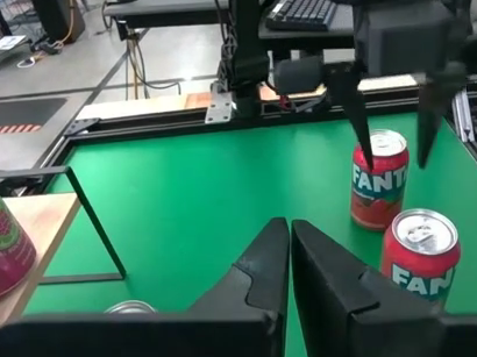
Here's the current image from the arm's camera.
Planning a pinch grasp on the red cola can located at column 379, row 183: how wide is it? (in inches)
2.4
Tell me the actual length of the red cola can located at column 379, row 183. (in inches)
5.1
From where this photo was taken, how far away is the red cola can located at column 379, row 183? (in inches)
17.3
